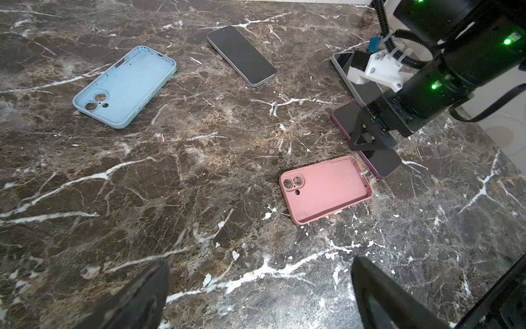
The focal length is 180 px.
If the camera were centred on the purple phone @ x=382, y=160 and should pan to centre the dark phone @ x=238, y=51, which pan direction would be an error, left or right?
Right.
Would 'it's to the left of the purple phone @ x=382, y=160' be a correct hint for locating the dark phone @ x=238, y=51 in this photo?
Yes.
